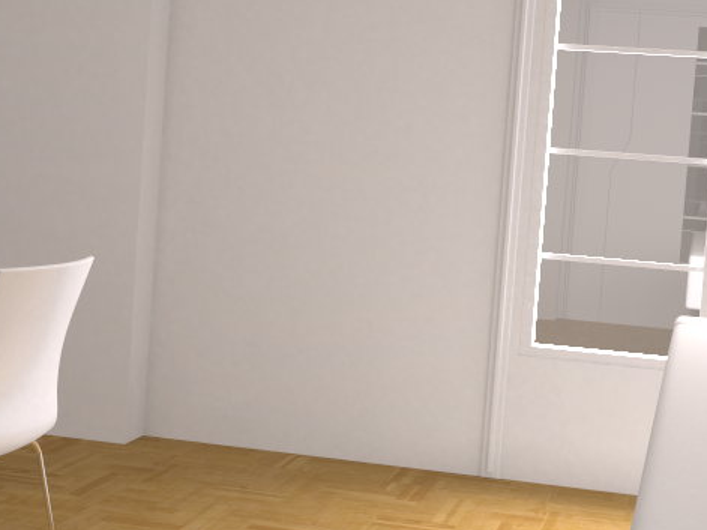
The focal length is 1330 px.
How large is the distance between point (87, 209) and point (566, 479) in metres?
2.18

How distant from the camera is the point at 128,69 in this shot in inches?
210

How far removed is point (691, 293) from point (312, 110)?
1.65 metres

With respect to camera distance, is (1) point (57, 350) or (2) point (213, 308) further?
(2) point (213, 308)

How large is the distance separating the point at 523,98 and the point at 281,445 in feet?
5.60

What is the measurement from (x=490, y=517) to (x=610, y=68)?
69.3 inches

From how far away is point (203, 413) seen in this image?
5535 millimetres

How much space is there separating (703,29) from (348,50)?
4.53 ft

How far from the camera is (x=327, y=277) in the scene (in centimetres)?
536

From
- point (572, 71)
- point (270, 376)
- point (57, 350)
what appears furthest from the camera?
point (270, 376)

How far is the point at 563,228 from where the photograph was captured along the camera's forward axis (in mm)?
5148

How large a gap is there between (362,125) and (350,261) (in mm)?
546

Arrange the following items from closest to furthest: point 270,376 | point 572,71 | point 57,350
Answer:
point 57,350, point 572,71, point 270,376

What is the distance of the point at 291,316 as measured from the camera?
5409mm

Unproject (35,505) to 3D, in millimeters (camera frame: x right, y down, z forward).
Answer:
(-1047, 791, 4504)

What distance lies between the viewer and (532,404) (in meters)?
5.18

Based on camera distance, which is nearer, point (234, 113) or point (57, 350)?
point (57, 350)

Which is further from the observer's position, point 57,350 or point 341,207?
point 341,207

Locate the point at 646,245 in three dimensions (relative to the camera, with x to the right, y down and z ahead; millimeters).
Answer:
(1127, -75, 5067)

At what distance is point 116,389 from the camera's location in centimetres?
543

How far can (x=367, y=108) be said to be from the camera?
5.27m

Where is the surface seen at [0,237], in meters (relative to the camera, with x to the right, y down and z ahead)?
(-1.43, -0.11, 5.52)

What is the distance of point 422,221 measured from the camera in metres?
5.24
